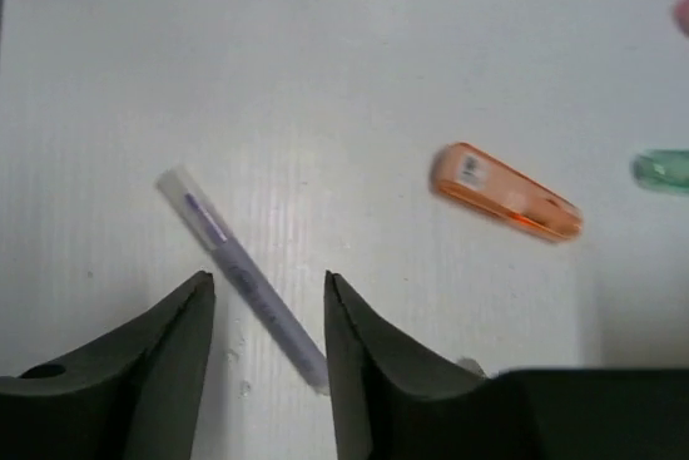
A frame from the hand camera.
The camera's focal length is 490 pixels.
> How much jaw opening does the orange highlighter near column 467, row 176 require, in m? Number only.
0.025
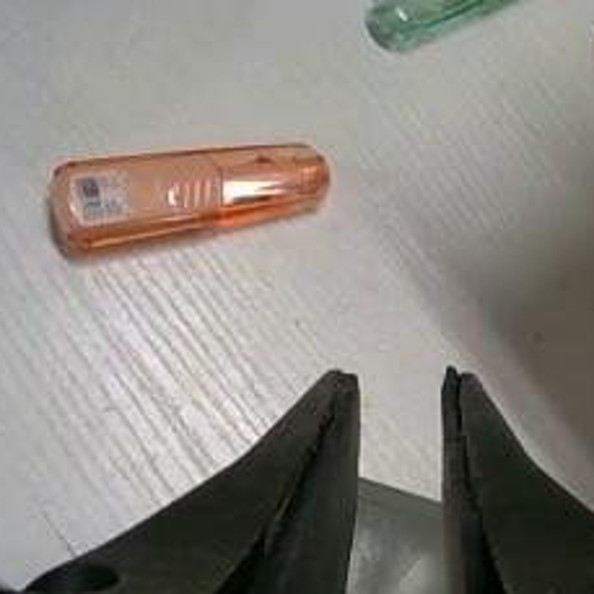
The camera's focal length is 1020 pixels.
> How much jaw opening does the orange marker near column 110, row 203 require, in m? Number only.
0.025
